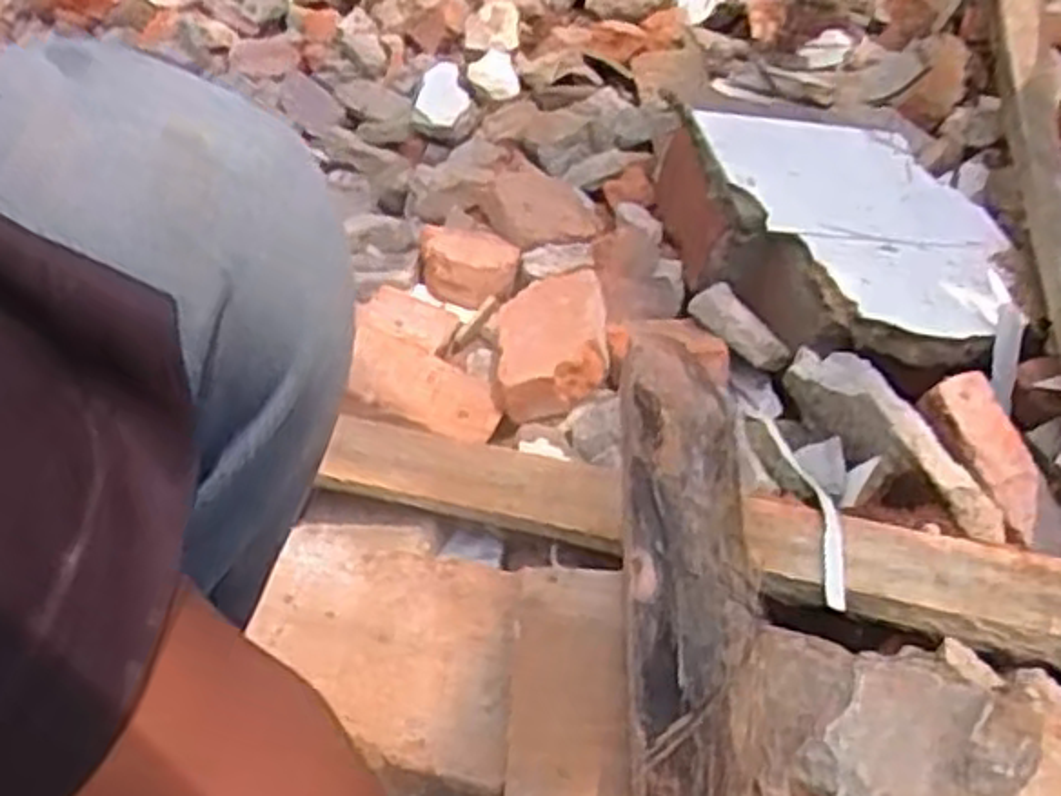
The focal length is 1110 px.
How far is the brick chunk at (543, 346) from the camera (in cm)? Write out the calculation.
Edges: (550, 276), (550, 417)
True span ~ 11.5 cm
Span in pixels = 417 - 276 = 141 px
Depth = focal length * true span / span in pixels = 1110 * 11.5 / 141 = 90.5 cm
